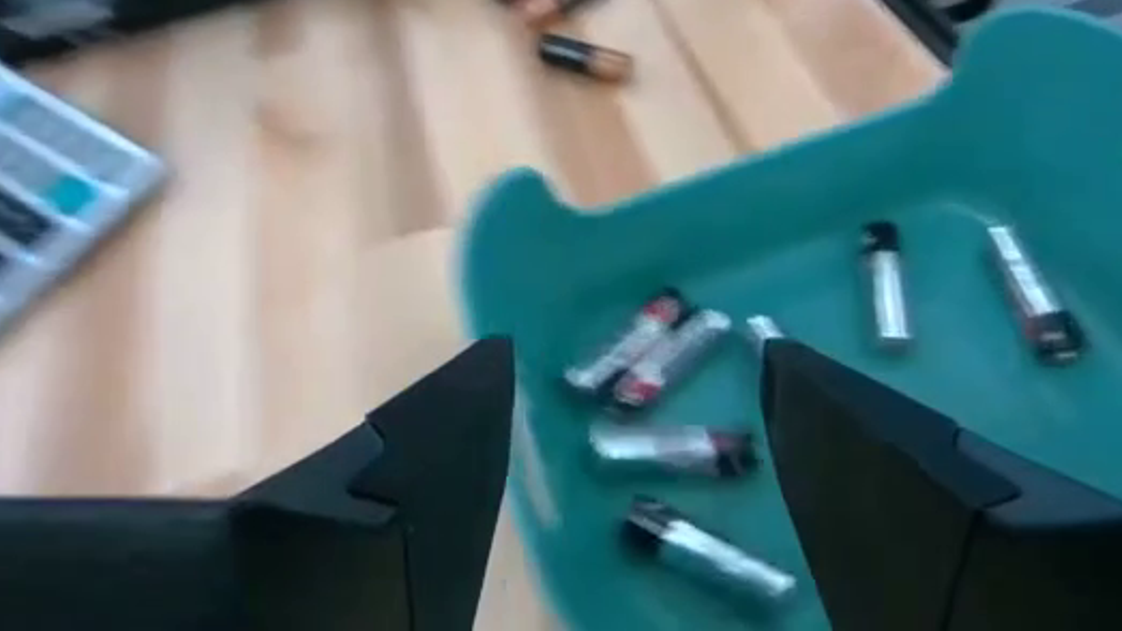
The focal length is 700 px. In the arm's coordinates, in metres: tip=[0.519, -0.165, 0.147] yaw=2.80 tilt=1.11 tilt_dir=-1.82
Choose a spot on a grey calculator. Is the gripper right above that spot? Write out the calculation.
Grey calculator: pixel (20, 179)
Going straight down, the gripper lands at: (700, 607)
Error right in the picture ≈ -0.294 m
Error up in the picture ≈ 0.186 m
Picture right, in the arm's axes = (cos(yaw), sin(yaw)) = (cos(2.80), sin(2.80)) = (-0.942, 0.335)
Picture up, in the arm's axes = (-sin(yaw), cos(yaw)) = (-0.335, -0.942)
Move = error right * picture right + error up * picture up = -0.294 * (-0.942, 0.335) + 0.186 * (-0.335, -0.942) = (0.215, -0.274) m
Target = tip + move = (0.519, -0.165) + (0.215, -0.274) = (0.734, -0.439) m
Distance to move = sqrt(0.215^2 + (-0.274)^2) = 0.348 m
Lined up (within 0.02 m)? 0.348 >= 0.02, so no
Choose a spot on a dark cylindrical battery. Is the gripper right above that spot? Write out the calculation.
Dark cylindrical battery: pixel (571, 54)
Going straight down, the gripper lands at: (700, 607)
Error right in the picture ≈ -0.032 m
Error up in the picture ≈ 0.243 m
Picture right, in the arm's axes = (cos(yaw), sin(yaw)) = (cos(2.80), sin(2.80)) = (-0.942, 0.335)
Picture up, in the arm's axes = (-sin(yaw), cos(yaw)) = (-0.335, -0.942)
Move = error right * picture right + error up * picture up = -0.032 * (-0.942, 0.335) + 0.243 * (-0.335, -0.942) = (-0.051, -0.240) m
Target = tip + move = (0.519, -0.165) + (-0.051, -0.240) = (0.468, -0.405) m
Distance to move = sqrt((-0.051)^2 + (-0.240)^2) = 0.245 m
Lined up (within 0.02 m)? 0.245 >= 0.02, so no
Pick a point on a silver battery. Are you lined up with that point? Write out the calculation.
Silver battery: pixel (668, 363)
Going straight down, the gripper lands at: (700, 607)
Error right in the picture ≈ -0.002 m
Error up in the picture ≈ 0.070 m
Picture right, in the arm's axes = (cos(yaw), sin(yaw)) = (cos(2.80), sin(2.80)) = (-0.942, 0.335)
Picture up, in the arm's axes = (-sin(yaw), cos(yaw)) = (-0.335, -0.942)
Move = error right * picture right + error up * picture up = -0.002 * (-0.942, 0.335) + 0.070 * (-0.335, -0.942) = (-0.022, -0.067) m
Target = tip + move = (0.519, -0.165) + (-0.022, -0.067) = (0.497, -0.232) m
Distance to move = sqrt((-0.022)^2 + (-0.067)^2) = 0.071 m
Lined up (within 0.02 m)? 0.071 >= 0.02, so no
